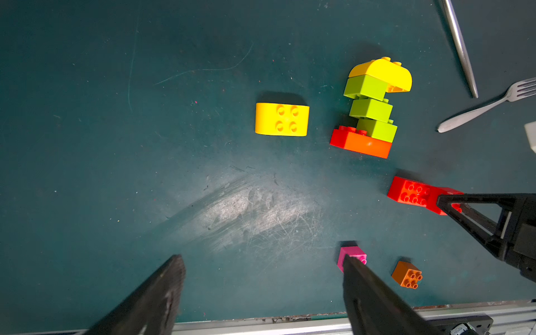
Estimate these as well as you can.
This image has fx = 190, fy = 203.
In image coordinates where y increases downward, which object has the bigger y value: the yellow rounded brick at pixel x=280, y=120 or the orange brick at pixel x=406, y=275? the orange brick
Flicking between left and right images of a stereo camera here, which would appear to jump less: the orange brick at pixel x=406, y=275 or the yellow rounded brick at pixel x=280, y=120? the orange brick
Rejecting the object shown lower in the frame, which of the yellow rounded brick at pixel x=280, y=120 or the orange brick at pixel x=406, y=275 would be chosen? the yellow rounded brick
Counting pixel columns from the left edge, does the yellow rounded brick at pixel x=280, y=120 sit in a higher-numbered column than the orange brick at pixel x=406, y=275? no
If the orange brick at pixel x=406, y=275 and the yellow rounded brick at pixel x=280, y=120 were packed into a tray keeping their left-to-right order from the photo, which end would the yellow rounded brick at pixel x=280, y=120 go in, left or right? left
Starting at the camera, which would the arm touch after the shorter straight move, the orange brick at pixel x=406, y=275 or the yellow rounded brick at pixel x=280, y=120? the yellow rounded brick
